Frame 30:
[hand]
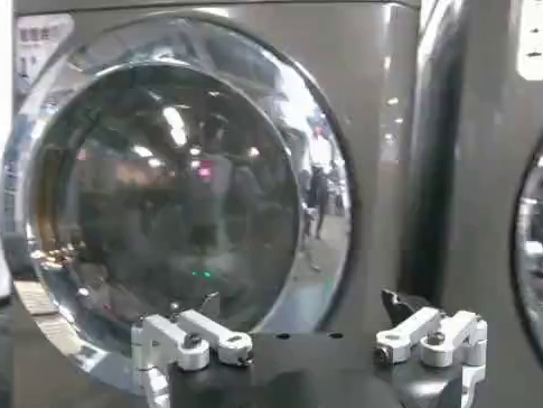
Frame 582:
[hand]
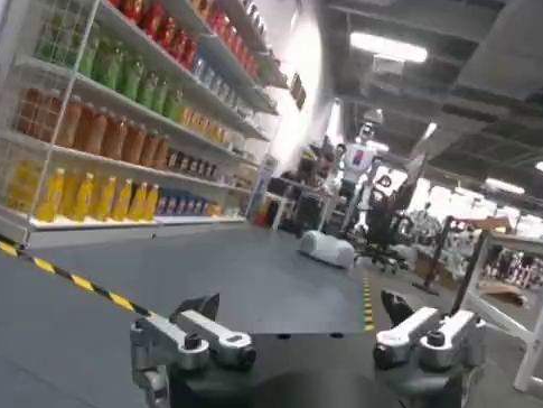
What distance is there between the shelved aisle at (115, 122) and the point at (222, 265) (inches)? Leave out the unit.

43.3

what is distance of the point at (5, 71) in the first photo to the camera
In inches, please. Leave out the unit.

64.9

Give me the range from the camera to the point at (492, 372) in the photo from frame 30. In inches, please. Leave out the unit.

17.5

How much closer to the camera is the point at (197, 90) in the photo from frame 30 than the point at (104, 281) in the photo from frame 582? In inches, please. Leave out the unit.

37.9

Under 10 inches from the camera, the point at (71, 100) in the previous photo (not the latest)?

No.

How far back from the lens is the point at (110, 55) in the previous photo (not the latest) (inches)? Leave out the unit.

21.4

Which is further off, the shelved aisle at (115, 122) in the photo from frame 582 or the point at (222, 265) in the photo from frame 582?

point at (222, 265) in the photo from frame 582

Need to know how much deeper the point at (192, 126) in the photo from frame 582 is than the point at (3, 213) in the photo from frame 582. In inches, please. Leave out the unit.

45.7

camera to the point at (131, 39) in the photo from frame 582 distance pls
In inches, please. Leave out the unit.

71.0

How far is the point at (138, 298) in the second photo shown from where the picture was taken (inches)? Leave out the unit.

57.0

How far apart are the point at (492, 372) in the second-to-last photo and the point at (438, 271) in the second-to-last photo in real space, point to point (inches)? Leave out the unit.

5.4

